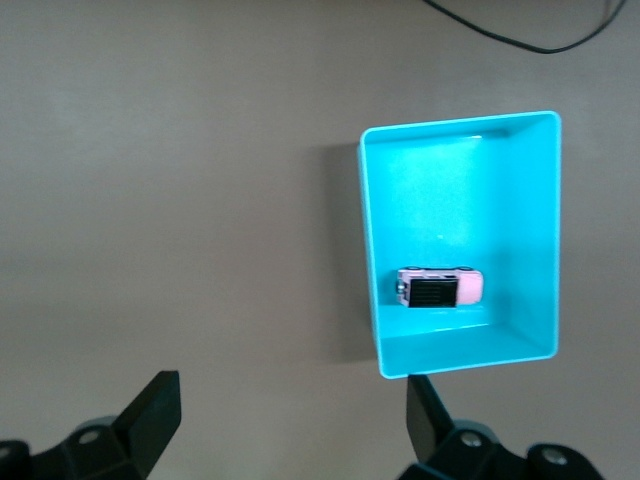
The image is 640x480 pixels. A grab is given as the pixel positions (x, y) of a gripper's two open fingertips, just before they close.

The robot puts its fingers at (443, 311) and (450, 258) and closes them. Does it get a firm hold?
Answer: Yes

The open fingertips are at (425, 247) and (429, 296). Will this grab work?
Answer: No

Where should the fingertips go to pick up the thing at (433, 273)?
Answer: [[426, 256], [429, 313]]

